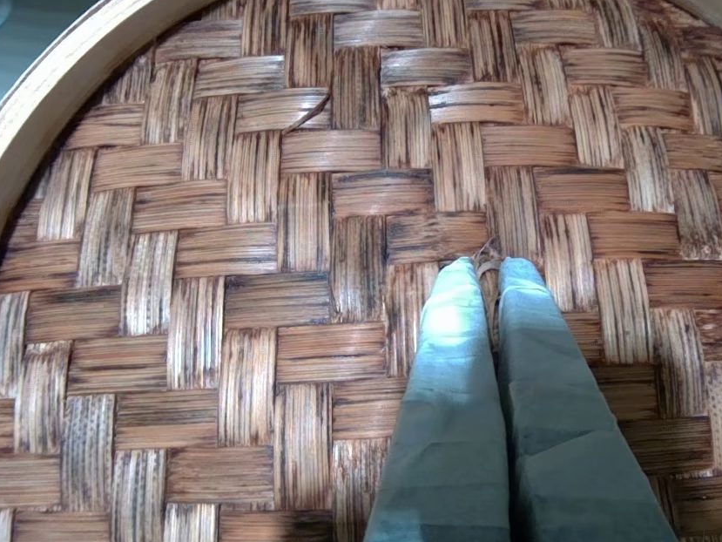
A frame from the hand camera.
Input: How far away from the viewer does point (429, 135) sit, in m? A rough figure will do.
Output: approximately 0.17 meters
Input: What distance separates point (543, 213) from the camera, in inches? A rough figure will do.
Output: approximately 6 inches
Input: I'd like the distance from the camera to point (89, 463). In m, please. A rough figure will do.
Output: approximately 0.15 meters
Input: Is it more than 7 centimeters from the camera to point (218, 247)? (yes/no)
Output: yes
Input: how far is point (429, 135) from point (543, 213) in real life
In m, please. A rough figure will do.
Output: approximately 0.04 meters
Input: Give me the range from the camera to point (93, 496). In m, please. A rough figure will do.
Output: approximately 0.15 meters
